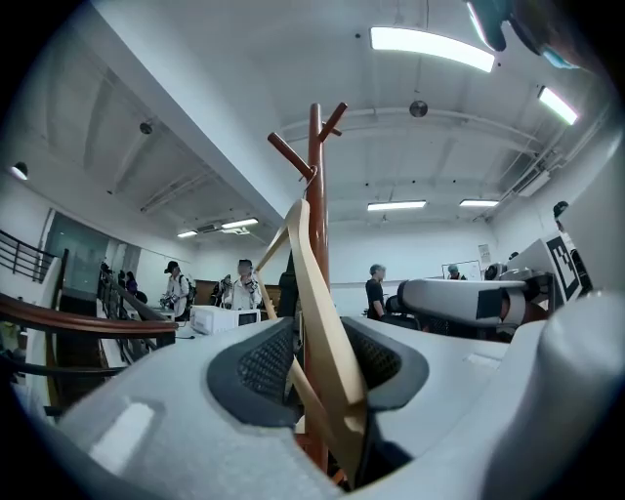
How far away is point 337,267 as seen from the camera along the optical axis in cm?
370.0

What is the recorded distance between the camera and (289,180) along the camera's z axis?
2086 mm

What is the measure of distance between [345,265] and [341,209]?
1.393 meters

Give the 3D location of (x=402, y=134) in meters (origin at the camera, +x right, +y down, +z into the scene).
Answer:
(1.322, -1.659, 1.644)

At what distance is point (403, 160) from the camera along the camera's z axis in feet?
6.866

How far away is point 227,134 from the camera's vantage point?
2.971ft

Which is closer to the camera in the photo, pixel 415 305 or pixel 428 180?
pixel 415 305

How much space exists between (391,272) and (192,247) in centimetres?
664.4

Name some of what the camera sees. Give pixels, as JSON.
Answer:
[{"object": "pale wooden clothes hanger", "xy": [326, 333]}]

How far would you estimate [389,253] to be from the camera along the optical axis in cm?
346.4

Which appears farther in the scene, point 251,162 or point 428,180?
point 428,180

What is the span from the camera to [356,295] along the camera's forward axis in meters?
3.420

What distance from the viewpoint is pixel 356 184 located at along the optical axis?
2772 millimetres

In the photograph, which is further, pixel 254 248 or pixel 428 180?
pixel 254 248

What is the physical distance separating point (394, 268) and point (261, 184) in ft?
11.173

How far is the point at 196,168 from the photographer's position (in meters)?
2.110

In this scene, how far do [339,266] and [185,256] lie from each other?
17.634ft

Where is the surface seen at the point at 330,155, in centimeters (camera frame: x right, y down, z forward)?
(29.1, -150.2, 218.4)
